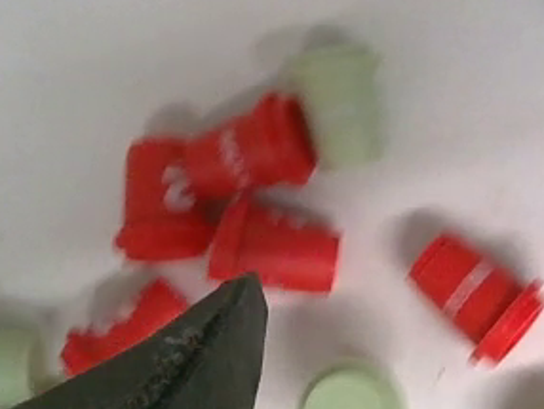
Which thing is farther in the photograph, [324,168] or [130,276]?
[130,276]

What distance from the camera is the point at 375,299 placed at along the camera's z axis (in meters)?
0.281

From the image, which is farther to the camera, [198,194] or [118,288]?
[118,288]

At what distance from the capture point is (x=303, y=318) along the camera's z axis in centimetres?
28.6

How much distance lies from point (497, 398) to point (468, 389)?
0.036 ft

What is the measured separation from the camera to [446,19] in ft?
0.923

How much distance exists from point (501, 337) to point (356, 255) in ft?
0.213

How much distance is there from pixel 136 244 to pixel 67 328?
0.058 metres

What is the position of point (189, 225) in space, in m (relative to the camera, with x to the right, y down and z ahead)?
(-0.028, 0.007, 0.270)

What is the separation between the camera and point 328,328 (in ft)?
0.931

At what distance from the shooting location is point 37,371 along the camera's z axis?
293mm

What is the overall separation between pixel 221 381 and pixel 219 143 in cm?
16.3

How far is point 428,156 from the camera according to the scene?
0.280 metres

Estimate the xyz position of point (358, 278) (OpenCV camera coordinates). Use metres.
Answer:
(0.033, 0.028, 0.283)

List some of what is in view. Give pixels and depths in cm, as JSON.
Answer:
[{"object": "loose capsules", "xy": [259, 145], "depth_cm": 26.3}]

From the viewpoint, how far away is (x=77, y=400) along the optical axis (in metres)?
0.090

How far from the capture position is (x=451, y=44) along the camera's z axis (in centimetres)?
28.0

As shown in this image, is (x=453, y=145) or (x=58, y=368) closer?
(x=453, y=145)
